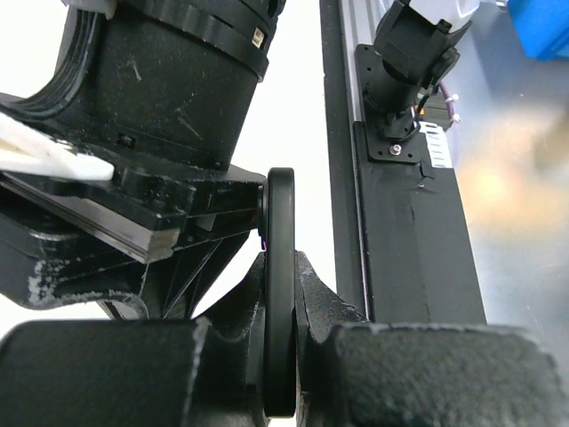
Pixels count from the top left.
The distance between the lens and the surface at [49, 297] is 68 mm.
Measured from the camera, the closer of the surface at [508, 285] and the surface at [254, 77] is the surface at [254, 77].
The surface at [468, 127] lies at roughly 489 mm from the camera.
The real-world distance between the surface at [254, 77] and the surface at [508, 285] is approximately 415 mm.
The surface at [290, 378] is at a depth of 87 mm.
